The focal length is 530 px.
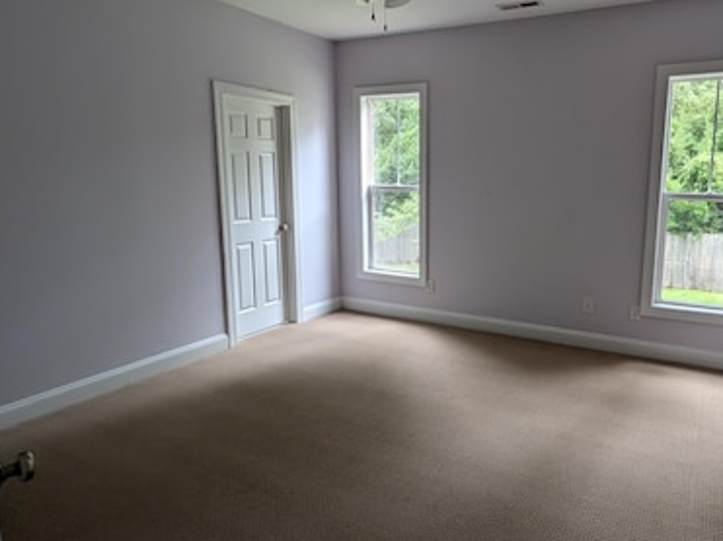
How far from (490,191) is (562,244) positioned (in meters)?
0.76

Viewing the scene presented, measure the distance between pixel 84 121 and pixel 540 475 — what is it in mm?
3251

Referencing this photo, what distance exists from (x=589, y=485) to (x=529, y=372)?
1.35 metres

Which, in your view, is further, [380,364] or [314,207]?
[314,207]

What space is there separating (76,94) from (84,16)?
46 centimetres

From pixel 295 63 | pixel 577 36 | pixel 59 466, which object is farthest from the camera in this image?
pixel 295 63

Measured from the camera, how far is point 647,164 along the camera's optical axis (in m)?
3.57

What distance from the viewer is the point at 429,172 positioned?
4698 millimetres

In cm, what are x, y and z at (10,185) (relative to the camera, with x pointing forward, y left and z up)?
(316, 182, 46)

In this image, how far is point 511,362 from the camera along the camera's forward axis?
385 centimetres

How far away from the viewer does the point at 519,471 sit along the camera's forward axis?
8.19 ft

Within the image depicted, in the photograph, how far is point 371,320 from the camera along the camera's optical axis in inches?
202

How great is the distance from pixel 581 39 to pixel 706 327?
92.1 inches

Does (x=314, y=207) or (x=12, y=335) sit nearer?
(x=12, y=335)

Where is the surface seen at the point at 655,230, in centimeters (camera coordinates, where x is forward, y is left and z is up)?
(360, -218, 29)

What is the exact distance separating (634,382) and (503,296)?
1.36 metres

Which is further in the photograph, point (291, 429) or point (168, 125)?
point (168, 125)

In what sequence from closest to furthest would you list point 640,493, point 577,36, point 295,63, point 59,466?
point 640,493, point 59,466, point 577,36, point 295,63

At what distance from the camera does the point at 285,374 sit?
12.7 ft

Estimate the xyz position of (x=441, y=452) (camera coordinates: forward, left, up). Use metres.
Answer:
(2.72, -0.43, -0.93)

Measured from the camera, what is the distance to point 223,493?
254cm

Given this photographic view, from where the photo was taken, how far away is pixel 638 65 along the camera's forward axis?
3.51 metres

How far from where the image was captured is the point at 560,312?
4.18 meters
